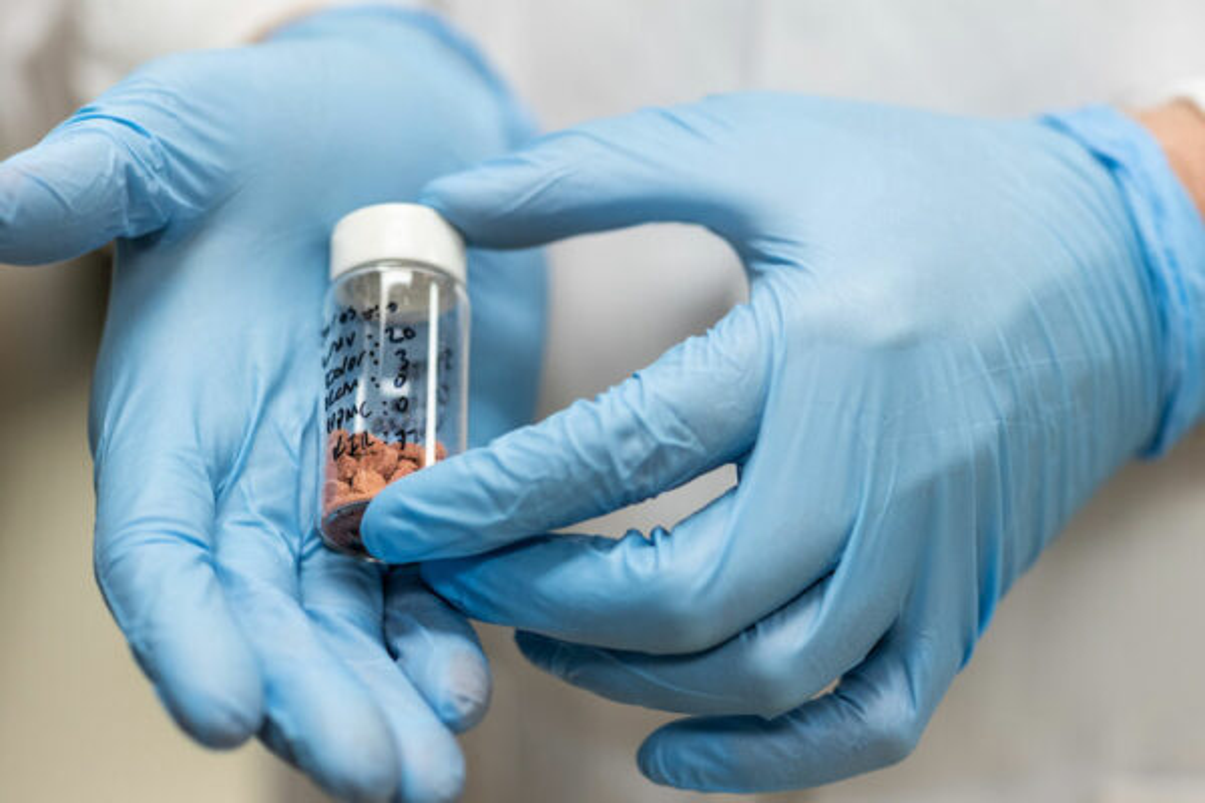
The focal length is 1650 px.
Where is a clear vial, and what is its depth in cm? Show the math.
Pixel: (388, 360)
Opposite edges: (360, 557), (408, 203)
Size in the image = sqrt((408 - 360)^2 + (557 - 203)^2) = 357 px
Physical size: about 6.4 cm
Distance = focal length * physical size / size in the image = 1650 * 6.4 / 357 = 29.6 cm
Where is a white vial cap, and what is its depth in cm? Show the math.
Pixel: (396, 239)
Opposite edges: (332, 235), (462, 241)
Size in the image = sqrt((462 - 332)^2 + (241 - 235)^2) = 130 px
Physical size: about 2.4 cm
Distance = focal length * physical size / size in the image = 1650 * 2.4 / 130 = 30.5 cm
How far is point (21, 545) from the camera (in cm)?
34.3
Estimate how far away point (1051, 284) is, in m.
0.315
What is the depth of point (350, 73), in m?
0.338
